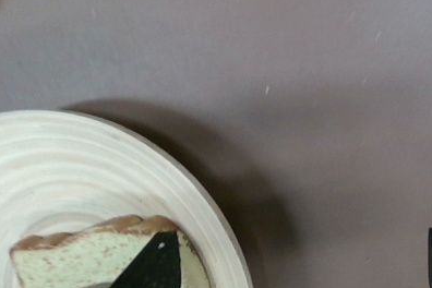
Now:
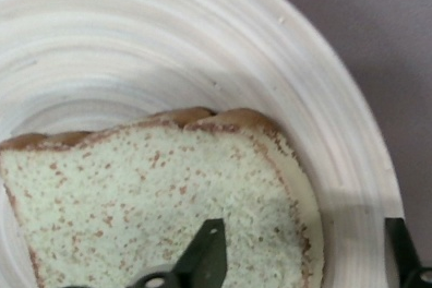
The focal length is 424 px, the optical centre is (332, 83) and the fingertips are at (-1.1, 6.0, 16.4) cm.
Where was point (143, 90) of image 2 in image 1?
[99, 205]
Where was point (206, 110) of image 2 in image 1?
[137, 217]
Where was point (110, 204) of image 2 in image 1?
[81, 281]
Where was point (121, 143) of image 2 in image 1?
[85, 242]
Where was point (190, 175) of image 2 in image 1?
[126, 261]
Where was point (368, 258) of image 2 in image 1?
out of view
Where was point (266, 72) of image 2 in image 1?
[167, 195]
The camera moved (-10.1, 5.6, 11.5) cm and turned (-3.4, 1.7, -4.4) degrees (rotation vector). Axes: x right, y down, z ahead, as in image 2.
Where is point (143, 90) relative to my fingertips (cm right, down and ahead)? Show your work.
In image 1: (99, 205)
Lens distortion: small
Corrected for the turn = (99, 205) rotated by (3.4, -1.7, 4.4) degrees = (78, 161)
Disparity in y = 161 − 90 = 71 px
Pixels from centre = 161 − 83 = 78 px
Depth = (focal length × move down − pixels from centre × move ahead) ÷ disparity = (424 × 5.6 − 78 × 11.5) ÷ 71 = (2374.4 − 897) ÷ 71 = 1477.4 ÷ 71 = 20.8 cm
Right of the camera = (x − centre x) × depth ÷ focal length = (143 − 332) × 20.8 ÷ 424 = -9.3 cm
Down from the camera = (y − centre y) × depth ÷ focal length = (90 − 83) × 20.8 ÷ 424 = 0.3 cm
From the fingertips = (right, down, depth) − fingertips = (-9.3, 0.3, 20.8) − (-1.1, 6.0, 16.4) = (-8.2, -5.7, 4.4) cm
Between the fingers? no
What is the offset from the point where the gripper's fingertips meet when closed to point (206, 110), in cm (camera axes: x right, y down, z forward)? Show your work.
In image 1: (137, 217)
Lens distortion: small
Corrected for the turn = (137, 217) rotated by (3.4, -1.7, 4.4) degrees = (116, 176)
Disparity in x = 116 − 206 = -90 px
Pixels from centre = 116 − 332 = -216 px
Depth = (focal length × move right − pixels from centre × move ahead) ÷ disparity = (424 × (-10.1) − (-216) × 11.5) ÷ (-90) = (-4282.4 − (-2484)) ÷ (-90) = -1798.4 ÷ (-90) = 20.0 cm
Right of the camera = (x − centre x) × depth ÷ focal length = (206 − 332) × 20.0 ÷ 424 = -5.9 cm
Down from the camera = (y − centre y) × depth ÷ focal length = (110 − 83) × 20.0 ÷ 424 = 1.3 cm
From the fingertips = (right, down, depth) − fingertips = (-5.9, 1.3, 20.0) − (-1.1, 6.0, 16.4) = (-4.8, -4.7, 3.6) cm
Between the fingers? no
